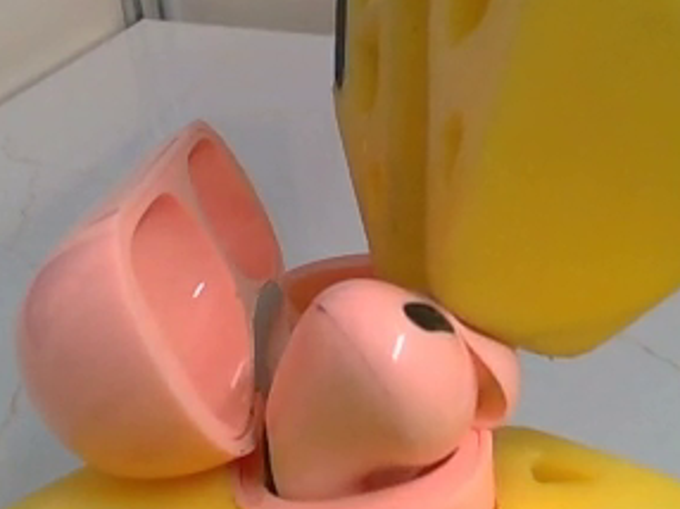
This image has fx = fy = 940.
how wide the salmon-pink charging case located at (134,338) is? 2.1 cm.
Any idea how wide the seated earbud is? 1.7 cm.
